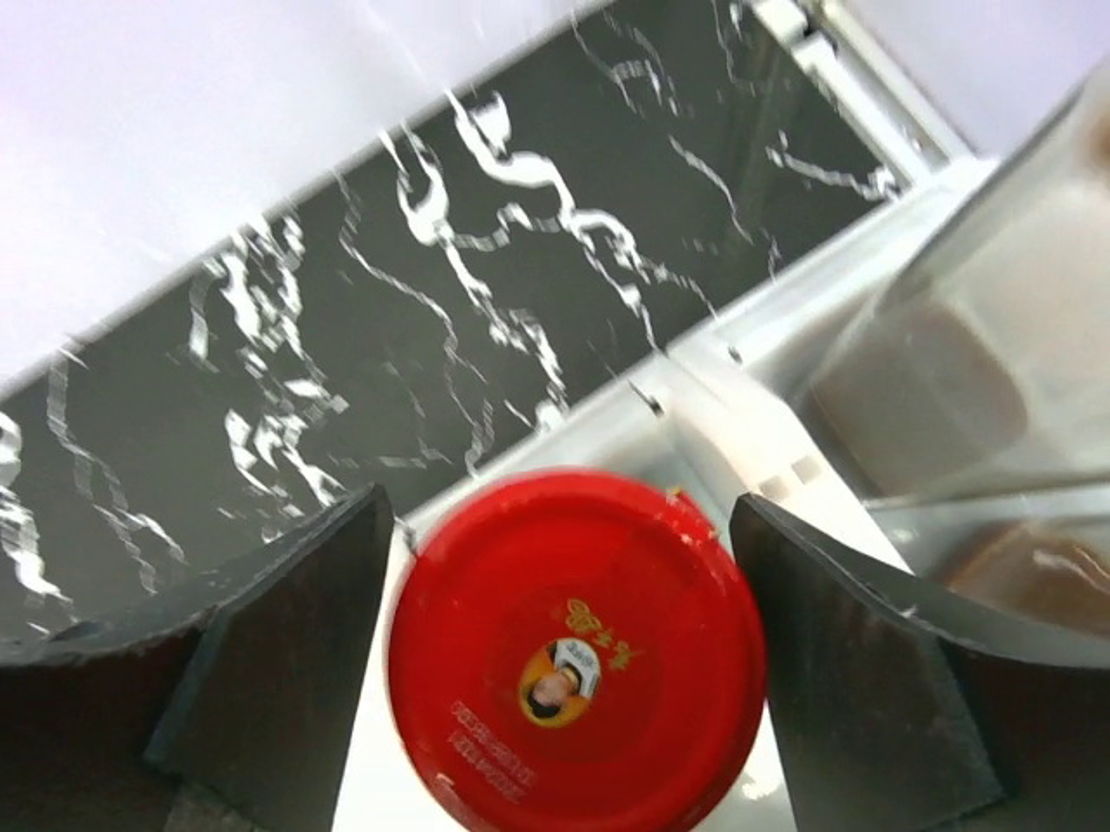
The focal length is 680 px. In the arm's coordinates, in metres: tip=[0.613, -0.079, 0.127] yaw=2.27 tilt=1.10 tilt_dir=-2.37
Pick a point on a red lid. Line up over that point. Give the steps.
Red lid: at (580, 666)
Where the gripper would land: (553, 511)
Offset right in the image ≈ 0.010 m
Offset up in the image ≈ -0.029 m
Image right, in the arm's axes = (cos(yaw), sin(yaw)) = (cos(2.27), sin(2.27)) = (-0.644, 0.765)
Image up, in the arm's axes = (-sin(yaw), cos(yaw)) = (-0.765, -0.644)
Move = offset right × image right + offset up × image up = 0.010 × (-0.644, 0.765) + (-0.029) × (-0.765, -0.644) = (0.016, 0.026) m
Target = tip + move = (0.613, -0.079) + (0.016, 0.026) = (0.629, -0.053) m
Length of the move = √(0.016² + 0.026²) = 0.031 m
Lined up already (within 0.02 m)? 0.031 ≥ 0.02, so no
